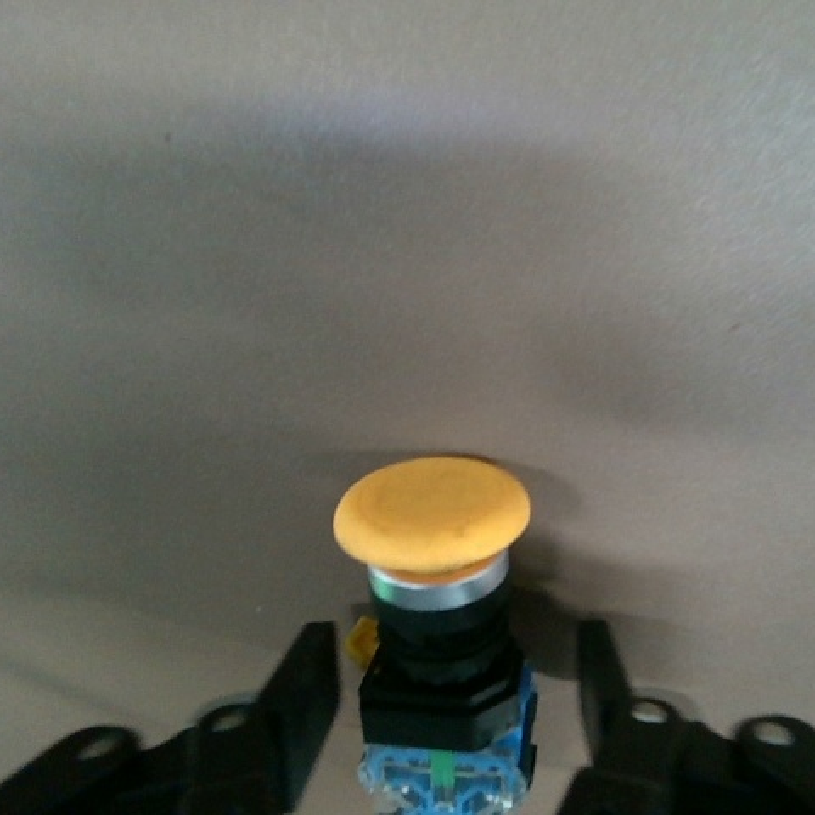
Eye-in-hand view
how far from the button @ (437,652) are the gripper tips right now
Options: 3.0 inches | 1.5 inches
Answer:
1.5 inches
